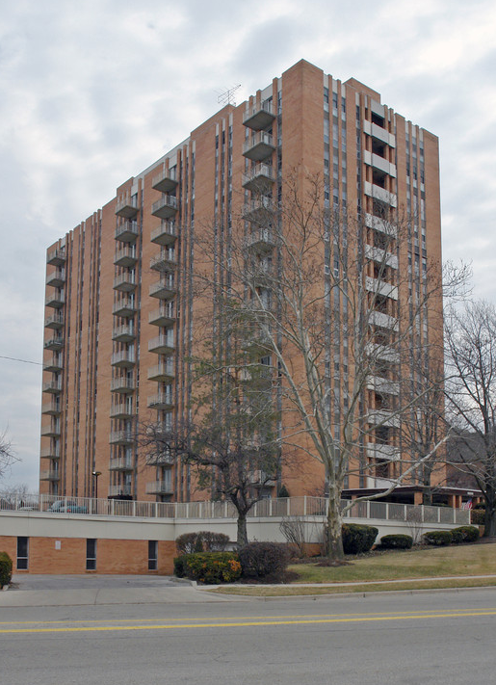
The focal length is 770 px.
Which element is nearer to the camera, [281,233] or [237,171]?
[281,233]

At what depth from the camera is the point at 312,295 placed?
3648 cm

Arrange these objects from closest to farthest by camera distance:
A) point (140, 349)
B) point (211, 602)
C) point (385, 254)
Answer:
point (211, 602) → point (385, 254) → point (140, 349)

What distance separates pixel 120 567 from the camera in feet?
125

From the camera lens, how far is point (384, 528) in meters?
34.7

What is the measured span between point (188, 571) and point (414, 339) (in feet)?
47.7

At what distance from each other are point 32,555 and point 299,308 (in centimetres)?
1893

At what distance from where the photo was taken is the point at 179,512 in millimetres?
41449

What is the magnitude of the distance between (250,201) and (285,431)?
13319 mm

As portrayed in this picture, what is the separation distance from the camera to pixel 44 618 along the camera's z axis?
13846 millimetres

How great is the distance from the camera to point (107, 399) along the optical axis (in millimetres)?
65797

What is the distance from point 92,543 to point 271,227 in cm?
2009

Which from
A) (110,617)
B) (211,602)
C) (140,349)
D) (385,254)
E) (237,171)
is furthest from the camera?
(140,349)

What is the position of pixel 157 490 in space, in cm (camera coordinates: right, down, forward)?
(-658, 1077, 5603)

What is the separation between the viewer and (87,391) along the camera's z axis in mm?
69754

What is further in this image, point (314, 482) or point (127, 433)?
point (127, 433)

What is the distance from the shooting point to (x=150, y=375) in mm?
58884

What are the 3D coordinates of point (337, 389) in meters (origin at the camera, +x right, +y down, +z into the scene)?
(4.38, 2.30, 37.58)

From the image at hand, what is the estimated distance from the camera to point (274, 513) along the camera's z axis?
113 feet

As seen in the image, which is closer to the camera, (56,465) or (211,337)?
(211,337)

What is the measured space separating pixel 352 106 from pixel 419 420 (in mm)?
25443

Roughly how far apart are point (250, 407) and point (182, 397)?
2759 cm

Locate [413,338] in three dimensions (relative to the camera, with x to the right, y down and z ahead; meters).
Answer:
(6.66, -0.16, 30.84)
